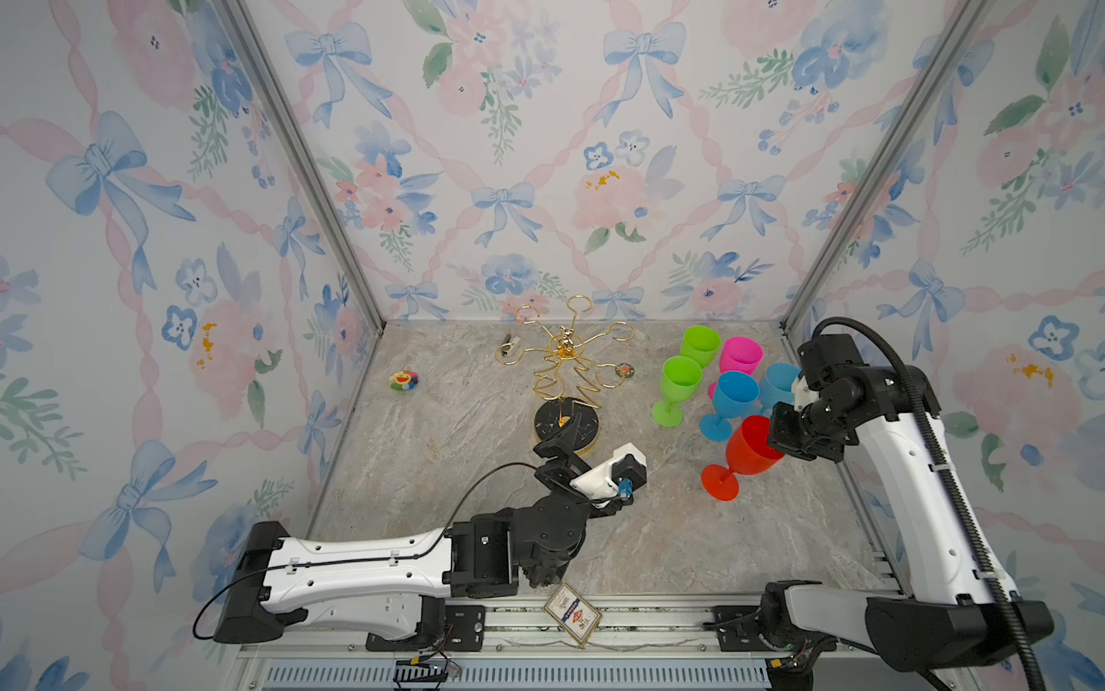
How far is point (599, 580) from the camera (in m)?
0.812
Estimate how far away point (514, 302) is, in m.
1.218
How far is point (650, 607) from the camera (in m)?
0.791
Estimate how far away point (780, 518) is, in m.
0.887
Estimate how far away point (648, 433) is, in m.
1.015
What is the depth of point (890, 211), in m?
0.900
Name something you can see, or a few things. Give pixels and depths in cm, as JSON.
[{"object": "gold wire glass rack", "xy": [574, 387], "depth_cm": 86.9}, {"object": "blue back wine glass", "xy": [736, 395], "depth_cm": 88.6}, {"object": "magenta wine glass", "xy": [738, 353], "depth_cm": 100.2}, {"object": "aluminium base rail", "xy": [673, 631], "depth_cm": 76.9}, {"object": "small white grey device", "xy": [509, 341], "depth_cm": 116.7}, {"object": "colourful small toy", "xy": [406, 379], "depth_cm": 108.6}]
